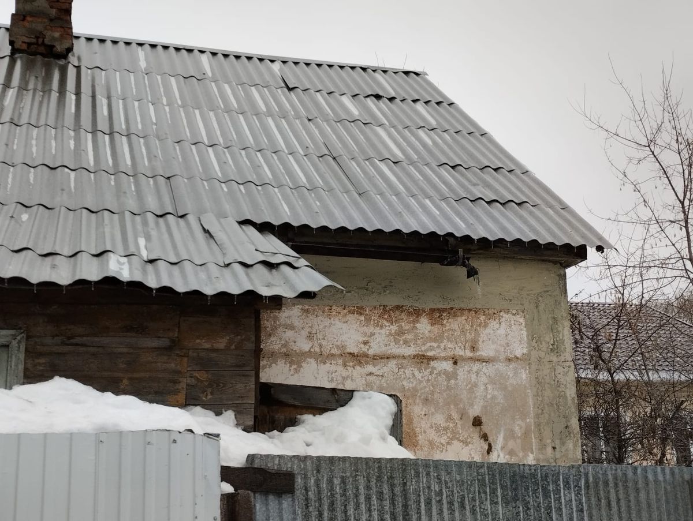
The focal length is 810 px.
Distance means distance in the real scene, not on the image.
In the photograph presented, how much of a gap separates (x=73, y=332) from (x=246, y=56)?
5.52 m

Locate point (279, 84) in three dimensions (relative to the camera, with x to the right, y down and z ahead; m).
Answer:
(-0.74, -1.93, 8.88)

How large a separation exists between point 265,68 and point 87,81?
2244 mm

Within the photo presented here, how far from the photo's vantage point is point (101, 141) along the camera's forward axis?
6.61 meters

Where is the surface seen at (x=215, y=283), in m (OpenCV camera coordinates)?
(-0.76, 0.13, 4.68)

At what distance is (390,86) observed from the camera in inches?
375

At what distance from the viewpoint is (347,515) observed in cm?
409

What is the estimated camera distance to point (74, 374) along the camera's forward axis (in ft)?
16.2

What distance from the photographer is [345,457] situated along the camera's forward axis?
163 inches

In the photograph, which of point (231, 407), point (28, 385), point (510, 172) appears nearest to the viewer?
point (28, 385)

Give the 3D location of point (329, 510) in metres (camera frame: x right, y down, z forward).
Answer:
(-0.09, 1.26, 4.06)

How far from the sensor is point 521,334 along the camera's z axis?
687 cm

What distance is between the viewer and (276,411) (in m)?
5.29

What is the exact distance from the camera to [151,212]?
18.3 ft

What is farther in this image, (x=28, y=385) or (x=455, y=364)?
(x=455, y=364)

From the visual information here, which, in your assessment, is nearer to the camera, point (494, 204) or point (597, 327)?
point (494, 204)

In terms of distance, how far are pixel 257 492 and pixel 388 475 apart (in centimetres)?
71

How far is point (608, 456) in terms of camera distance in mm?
11758

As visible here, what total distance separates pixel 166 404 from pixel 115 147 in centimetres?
254

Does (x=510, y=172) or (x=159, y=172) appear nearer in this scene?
(x=159, y=172)

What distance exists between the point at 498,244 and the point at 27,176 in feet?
11.6

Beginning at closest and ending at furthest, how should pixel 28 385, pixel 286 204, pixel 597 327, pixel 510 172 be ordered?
pixel 28 385 → pixel 286 204 → pixel 510 172 → pixel 597 327

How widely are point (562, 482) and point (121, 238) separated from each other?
3.03m
